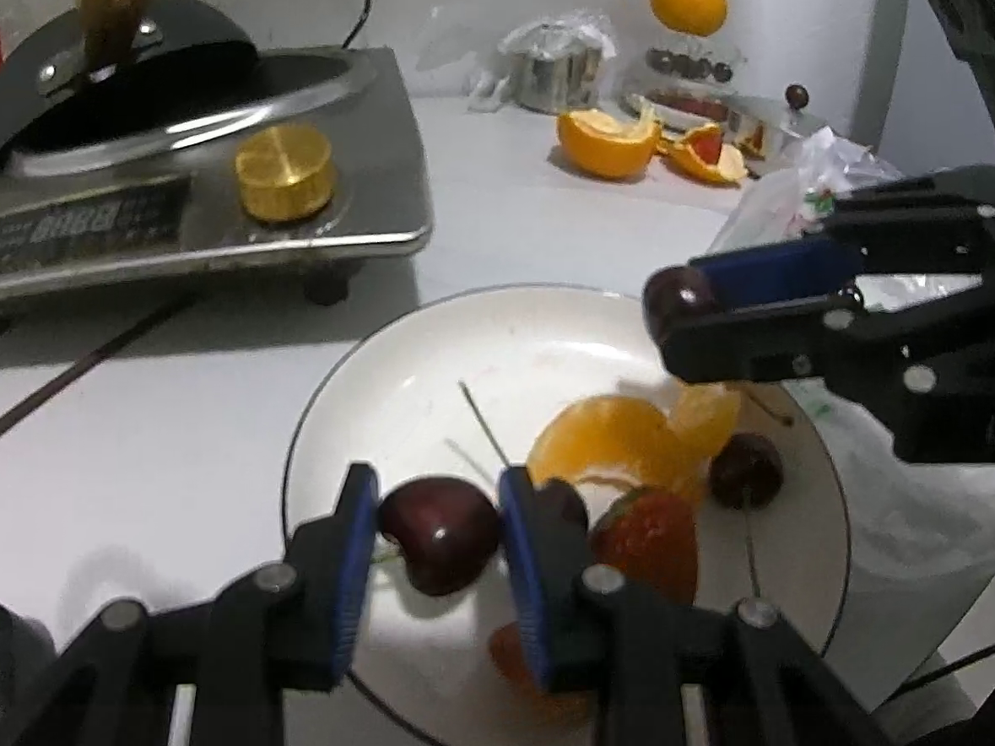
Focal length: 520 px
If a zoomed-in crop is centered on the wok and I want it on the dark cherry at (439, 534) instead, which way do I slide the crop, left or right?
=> right
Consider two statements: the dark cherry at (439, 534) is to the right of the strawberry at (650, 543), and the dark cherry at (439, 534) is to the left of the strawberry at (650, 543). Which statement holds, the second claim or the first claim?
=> the second claim
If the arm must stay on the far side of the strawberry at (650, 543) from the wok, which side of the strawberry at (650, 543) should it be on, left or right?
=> right
